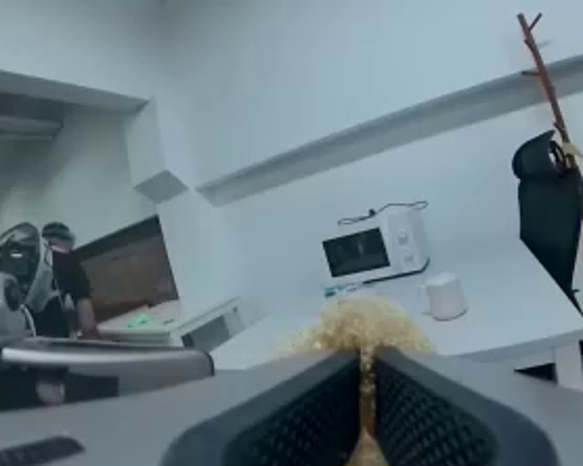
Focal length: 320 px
**Identify whichever of the surface at x=166, y=284 and the surface at x=313, y=135 lies farther from the camera.**
the surface at x=166, y=284

**the depth at the surface at x=183, y=89?**
2.16m

**Which has more distance from the camera: the surface at x=187, y=131 or the surface at x=493, y=225?**
the surface at x=187, y=131

**Guess how far the surface at x=573, y=70 is from the lens.**
1.02m

**Based on this photo, what's the distance between the surface at x=573, y=70 and the surface at x=187, y=131?**
2.41m

**From where this photo was taken, how far away is the surface at x=516, y=227?**
1.31m

